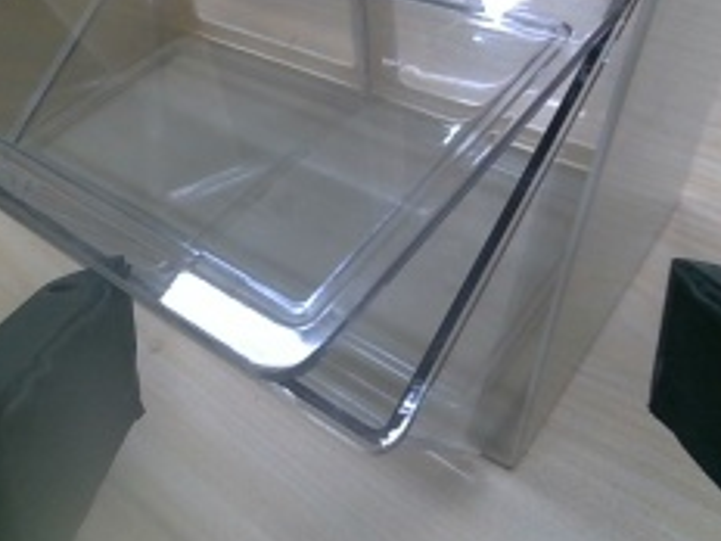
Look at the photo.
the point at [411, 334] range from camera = 222mm.
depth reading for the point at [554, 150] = 116mm.
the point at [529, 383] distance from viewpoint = 164mm.
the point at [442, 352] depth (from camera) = 110mm.
